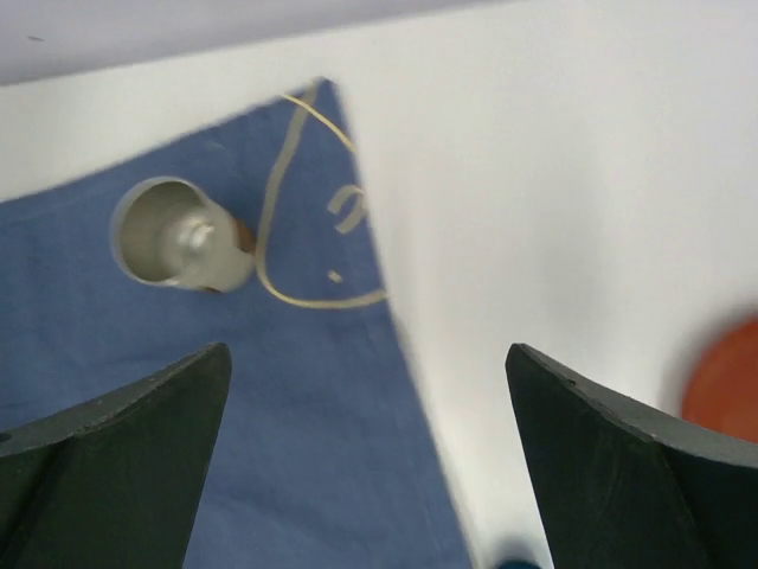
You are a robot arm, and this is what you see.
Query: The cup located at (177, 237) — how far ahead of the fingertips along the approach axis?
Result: 18.7 centimetres.
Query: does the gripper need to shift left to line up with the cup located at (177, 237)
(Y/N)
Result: Y.
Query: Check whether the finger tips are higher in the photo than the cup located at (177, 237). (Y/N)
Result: N.
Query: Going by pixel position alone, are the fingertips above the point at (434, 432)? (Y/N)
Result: Y.
